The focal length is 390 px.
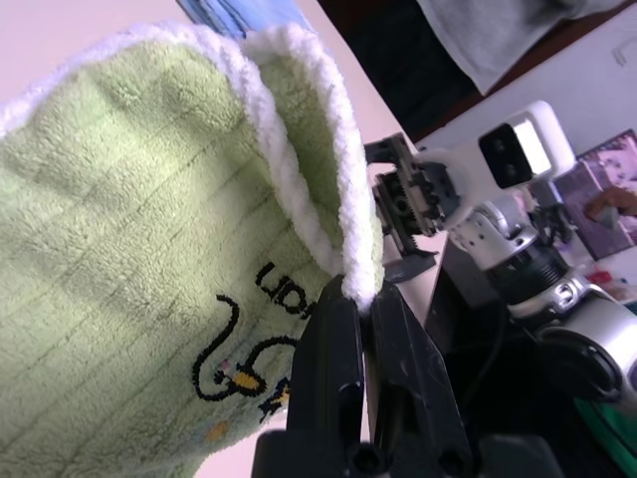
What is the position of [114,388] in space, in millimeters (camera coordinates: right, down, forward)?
(-62, 44, 119)

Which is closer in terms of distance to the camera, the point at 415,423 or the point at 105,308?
the point at 415,423

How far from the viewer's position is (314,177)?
130 mm

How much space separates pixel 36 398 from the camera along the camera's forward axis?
0.112m

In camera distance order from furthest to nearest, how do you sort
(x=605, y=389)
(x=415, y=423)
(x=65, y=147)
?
(x=605, y=389), (x=65, y=147), (x=415, y=423)

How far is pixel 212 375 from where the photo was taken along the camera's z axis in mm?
128

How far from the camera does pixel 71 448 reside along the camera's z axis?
0.116 meters

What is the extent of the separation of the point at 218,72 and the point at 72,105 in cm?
4.3

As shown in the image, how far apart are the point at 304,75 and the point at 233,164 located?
0.037m

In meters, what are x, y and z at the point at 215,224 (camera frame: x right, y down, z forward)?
(-0.034, -0.007, 0.130)

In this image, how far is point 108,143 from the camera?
0.117 metres

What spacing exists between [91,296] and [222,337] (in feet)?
0.135

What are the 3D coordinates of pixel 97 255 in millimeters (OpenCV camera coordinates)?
(-66, 3, 117)

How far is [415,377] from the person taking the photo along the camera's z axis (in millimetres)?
76

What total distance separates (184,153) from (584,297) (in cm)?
35.6

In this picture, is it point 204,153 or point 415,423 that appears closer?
point 415,423

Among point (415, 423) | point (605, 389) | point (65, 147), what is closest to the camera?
point (415, 423)

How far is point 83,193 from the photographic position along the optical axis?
0.117m

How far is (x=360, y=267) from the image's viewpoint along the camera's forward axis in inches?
3.98

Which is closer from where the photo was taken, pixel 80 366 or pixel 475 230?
pixel 80 366

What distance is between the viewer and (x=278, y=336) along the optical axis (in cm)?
13.5

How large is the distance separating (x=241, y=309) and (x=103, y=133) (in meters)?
0.068

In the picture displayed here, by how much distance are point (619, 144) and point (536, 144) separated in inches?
44.46
